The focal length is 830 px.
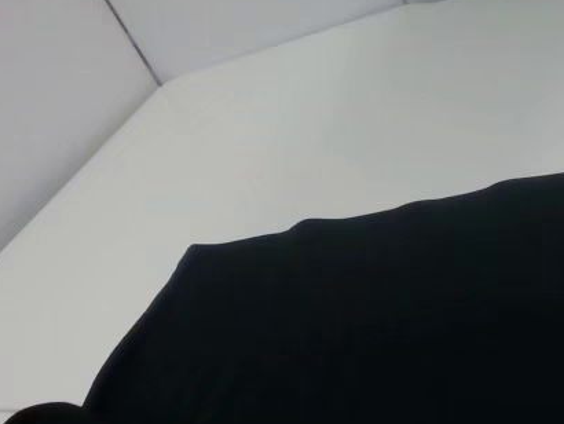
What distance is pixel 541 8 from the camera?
2.558 feet

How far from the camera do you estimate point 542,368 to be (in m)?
0.413

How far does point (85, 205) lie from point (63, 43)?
0.243 m

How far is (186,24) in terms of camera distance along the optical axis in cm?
110.2

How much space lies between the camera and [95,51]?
3.651 ft

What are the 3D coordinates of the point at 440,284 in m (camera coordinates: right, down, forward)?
(0.098, 0.045, 0.508)

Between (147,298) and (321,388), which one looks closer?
(321,388)

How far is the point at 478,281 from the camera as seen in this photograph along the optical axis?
0.493m

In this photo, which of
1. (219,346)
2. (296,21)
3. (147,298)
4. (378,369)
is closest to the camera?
(378,369)

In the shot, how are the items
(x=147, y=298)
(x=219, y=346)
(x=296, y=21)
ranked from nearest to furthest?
1. (x=219, y=346)
2. (x=147, y=298)
3. (x=296, y=21)

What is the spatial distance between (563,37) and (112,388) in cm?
46.6

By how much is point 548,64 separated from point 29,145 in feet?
2.072

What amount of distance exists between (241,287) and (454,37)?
0.364 meters

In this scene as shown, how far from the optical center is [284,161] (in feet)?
2.573

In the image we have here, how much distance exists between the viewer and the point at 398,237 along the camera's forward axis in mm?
575

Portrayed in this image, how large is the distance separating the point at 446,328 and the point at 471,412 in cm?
6.9

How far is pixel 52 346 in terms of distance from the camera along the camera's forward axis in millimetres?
708

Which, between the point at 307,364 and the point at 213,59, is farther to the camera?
the point at 213,59

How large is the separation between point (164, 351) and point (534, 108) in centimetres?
33.3

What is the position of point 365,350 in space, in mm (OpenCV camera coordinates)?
(50, 83, 493)

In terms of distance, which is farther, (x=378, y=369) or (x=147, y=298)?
(x=147, y=298)

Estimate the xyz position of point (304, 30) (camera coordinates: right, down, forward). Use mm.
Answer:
(29, -223, 1041)

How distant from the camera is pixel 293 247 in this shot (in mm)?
636
